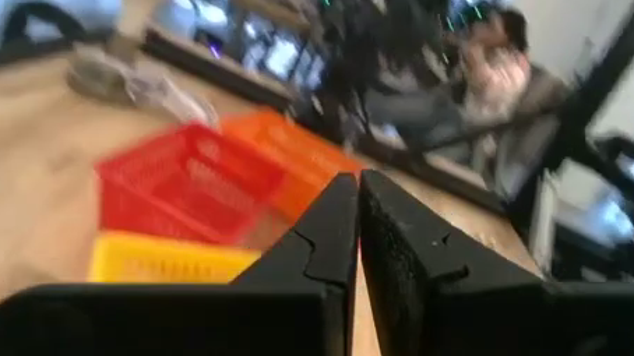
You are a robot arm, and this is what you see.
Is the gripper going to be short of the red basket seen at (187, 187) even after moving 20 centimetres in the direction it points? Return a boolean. True
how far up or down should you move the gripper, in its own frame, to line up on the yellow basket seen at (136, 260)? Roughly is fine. 12 centimetres down.
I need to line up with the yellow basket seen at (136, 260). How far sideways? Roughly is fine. 12 centimetres to the left.
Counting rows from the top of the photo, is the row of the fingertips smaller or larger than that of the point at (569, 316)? Smaller.
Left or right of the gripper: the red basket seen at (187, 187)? Left.
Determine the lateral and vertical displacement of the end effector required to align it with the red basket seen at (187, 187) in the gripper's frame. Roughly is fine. 14 centimetres to the left / 16 centimetres down.
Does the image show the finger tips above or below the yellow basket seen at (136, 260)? Above.
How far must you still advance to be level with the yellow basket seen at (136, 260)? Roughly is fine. 12 centimetres.
